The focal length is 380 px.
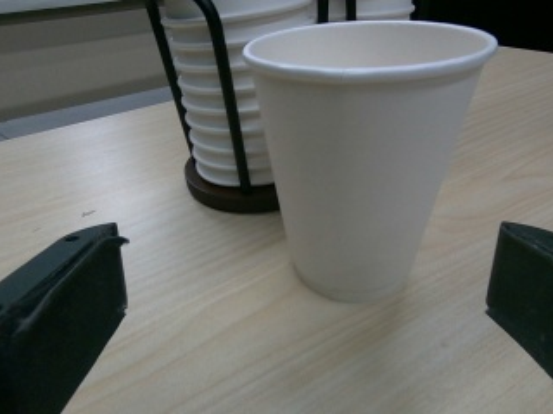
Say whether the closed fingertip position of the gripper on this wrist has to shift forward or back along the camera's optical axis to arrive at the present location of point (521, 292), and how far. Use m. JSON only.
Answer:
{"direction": "back", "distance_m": 0.038}

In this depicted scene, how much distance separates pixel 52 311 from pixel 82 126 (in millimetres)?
378

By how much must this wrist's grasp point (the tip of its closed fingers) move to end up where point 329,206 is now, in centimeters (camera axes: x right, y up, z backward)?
(1.0, 0.8, -2.9)

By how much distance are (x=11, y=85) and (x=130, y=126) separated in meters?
1.315

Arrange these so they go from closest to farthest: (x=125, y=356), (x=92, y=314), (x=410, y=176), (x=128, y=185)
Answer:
(x=92, y=314), (x=410, y=176), (x=125, y=356), (x=128, y=185)

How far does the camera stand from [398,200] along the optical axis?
0.451 ft

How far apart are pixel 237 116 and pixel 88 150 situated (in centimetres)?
19.7

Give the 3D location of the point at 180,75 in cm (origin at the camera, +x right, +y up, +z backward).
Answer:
(-5.7, 7.9, -22.3)

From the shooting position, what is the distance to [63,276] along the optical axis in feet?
0.216

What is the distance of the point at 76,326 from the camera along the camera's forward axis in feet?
0.225

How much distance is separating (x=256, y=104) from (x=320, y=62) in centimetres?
5.0

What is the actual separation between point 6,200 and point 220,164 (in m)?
0.169

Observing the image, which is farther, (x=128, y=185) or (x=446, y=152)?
(x=128, y=185)

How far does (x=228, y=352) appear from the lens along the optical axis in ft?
0.515

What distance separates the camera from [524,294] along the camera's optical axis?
0.244 ft

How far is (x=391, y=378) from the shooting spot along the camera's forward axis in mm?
143

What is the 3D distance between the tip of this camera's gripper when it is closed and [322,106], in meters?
0.039

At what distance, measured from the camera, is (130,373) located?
5.96 inches

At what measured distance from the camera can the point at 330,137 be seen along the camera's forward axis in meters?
0.123

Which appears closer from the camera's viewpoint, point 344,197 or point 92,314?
point 92,314

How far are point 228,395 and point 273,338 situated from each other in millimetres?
30

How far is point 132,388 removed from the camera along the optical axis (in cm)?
14.6

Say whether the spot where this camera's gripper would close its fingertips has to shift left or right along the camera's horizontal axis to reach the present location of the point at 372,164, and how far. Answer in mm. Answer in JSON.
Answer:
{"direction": "right", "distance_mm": 23}

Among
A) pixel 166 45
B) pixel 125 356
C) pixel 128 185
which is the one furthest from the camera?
pixel 128 185

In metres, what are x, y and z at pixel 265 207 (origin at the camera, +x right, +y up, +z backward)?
(-0.007, -0.001, -0.237)

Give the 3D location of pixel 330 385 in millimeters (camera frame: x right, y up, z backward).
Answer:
(21, -68, -142)

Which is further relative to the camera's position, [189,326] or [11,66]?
[11,66]
